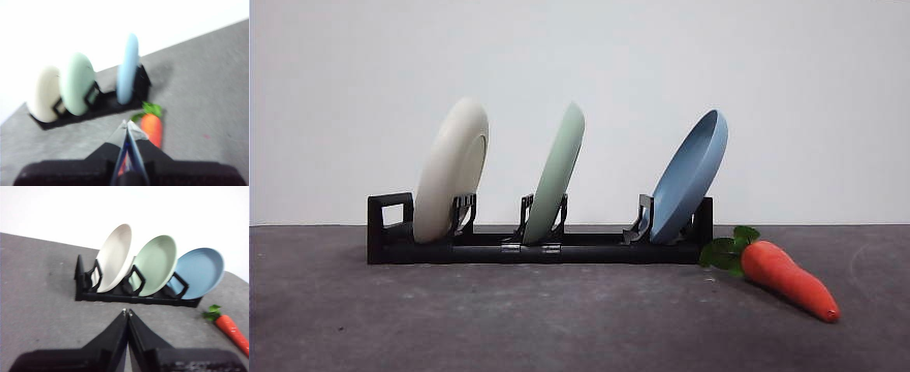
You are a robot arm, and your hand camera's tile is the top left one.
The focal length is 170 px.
TCP lateral offset to the carrot @ (152, 128) (cm; use signs: + is right) = 5.0
fingertip approach offset of the carrot @ (152, 128) (cm) = 19.2
Image vertical correction to aim the fingers at the carrot @ (152, 128) = down
